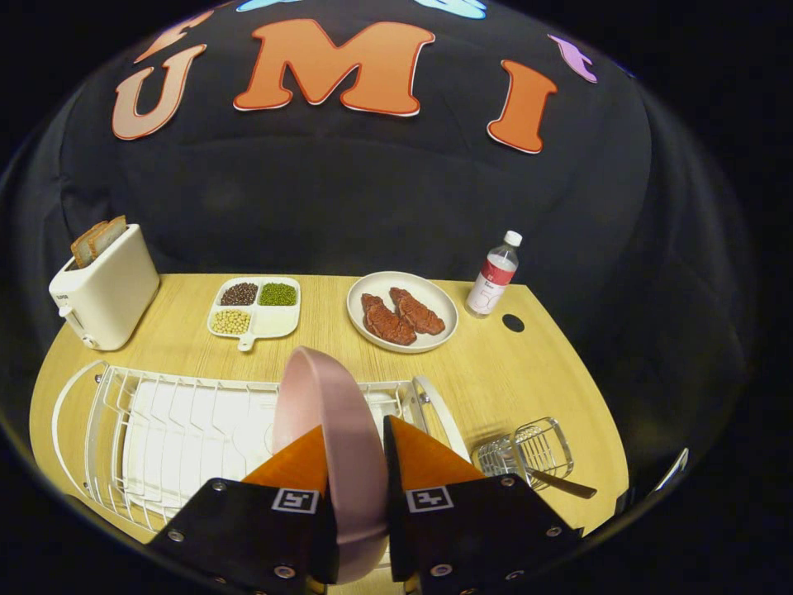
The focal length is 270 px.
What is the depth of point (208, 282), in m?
0.482
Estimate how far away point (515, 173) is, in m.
0.453
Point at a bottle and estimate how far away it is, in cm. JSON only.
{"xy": [501, 261], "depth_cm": 40.5}
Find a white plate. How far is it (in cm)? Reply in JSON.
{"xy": [372, 283], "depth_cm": 51.8}
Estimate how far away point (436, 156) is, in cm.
43.8
